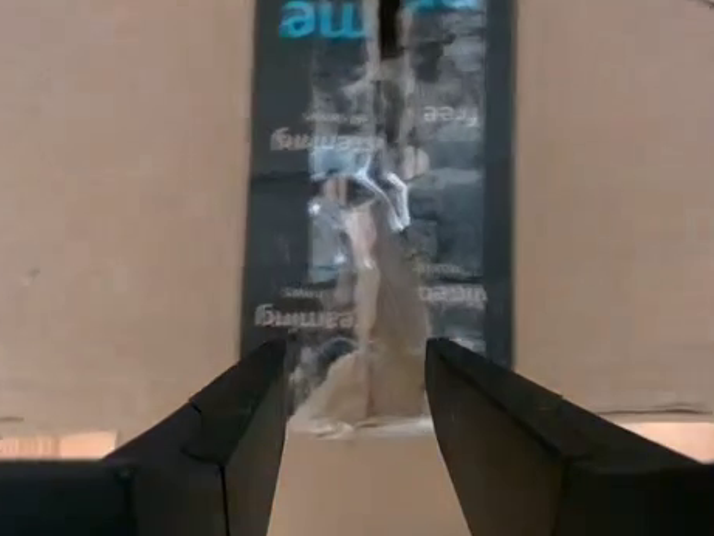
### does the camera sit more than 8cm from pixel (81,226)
yes

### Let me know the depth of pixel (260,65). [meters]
0.135m

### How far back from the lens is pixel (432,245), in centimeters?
13.6cm

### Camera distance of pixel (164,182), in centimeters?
13.6cm

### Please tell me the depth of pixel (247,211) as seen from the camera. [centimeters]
13.4cm

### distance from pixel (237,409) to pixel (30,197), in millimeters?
111mm

